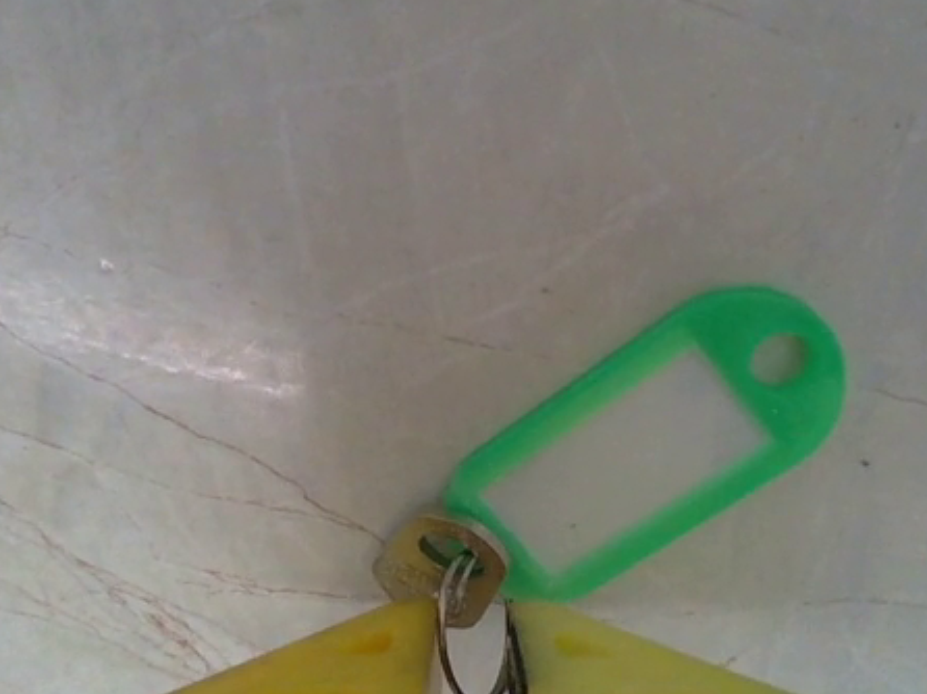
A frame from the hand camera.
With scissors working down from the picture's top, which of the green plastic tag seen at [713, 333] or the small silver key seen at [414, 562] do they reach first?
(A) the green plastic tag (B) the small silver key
A

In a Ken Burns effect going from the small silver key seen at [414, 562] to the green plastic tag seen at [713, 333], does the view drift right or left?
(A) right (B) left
A

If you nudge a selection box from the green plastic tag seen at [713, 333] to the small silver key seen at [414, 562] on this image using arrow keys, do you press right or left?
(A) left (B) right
A

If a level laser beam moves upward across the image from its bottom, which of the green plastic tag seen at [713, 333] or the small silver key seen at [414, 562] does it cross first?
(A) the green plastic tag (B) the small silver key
B

